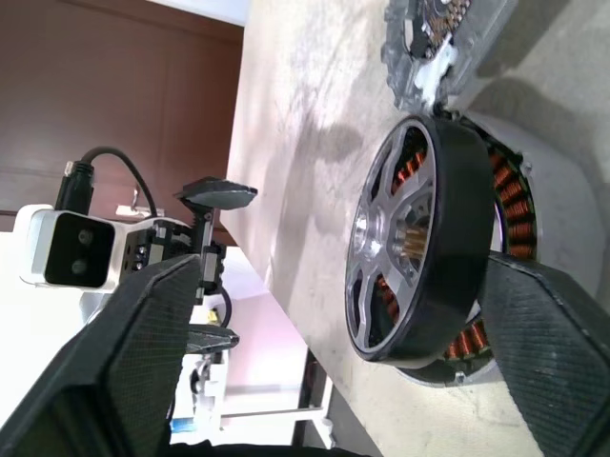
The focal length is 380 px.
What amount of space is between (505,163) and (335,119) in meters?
0.192

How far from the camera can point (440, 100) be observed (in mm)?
141

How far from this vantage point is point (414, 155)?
0.399ft

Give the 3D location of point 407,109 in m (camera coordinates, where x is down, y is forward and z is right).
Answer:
(-0.051, 0.161, 0.046)

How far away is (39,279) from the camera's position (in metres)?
0.204

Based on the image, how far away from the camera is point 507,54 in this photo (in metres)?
0.141

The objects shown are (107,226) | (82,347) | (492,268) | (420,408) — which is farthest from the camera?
(107,226)

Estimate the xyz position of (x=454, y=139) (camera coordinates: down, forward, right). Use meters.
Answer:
(-0.026, 0.109, 0.045)

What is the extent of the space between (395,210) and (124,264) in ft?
0.631

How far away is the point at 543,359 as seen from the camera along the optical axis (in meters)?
0.071

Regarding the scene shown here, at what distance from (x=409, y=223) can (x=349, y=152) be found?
16.2 centimetres

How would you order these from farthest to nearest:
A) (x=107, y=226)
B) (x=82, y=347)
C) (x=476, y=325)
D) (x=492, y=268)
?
(x=107, y=226) > (x=476, y=325) > (x=492, y=268) > (x=82, y=347)

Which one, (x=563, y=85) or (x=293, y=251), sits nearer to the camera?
(x=563, y=85)

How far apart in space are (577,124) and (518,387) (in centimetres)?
8.6

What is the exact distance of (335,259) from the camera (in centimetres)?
28.1

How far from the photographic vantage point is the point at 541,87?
5.04 inches

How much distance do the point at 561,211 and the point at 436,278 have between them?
0.044 metres

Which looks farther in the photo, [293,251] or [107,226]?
[293,251]

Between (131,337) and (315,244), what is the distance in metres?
0.256

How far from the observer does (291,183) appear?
0.378m

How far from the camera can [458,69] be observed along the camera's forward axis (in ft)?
0.431

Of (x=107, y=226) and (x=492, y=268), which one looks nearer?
(x=492, y=268)

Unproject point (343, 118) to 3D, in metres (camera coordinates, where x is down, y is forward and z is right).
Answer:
(-0.081, 0.280, 0.032)
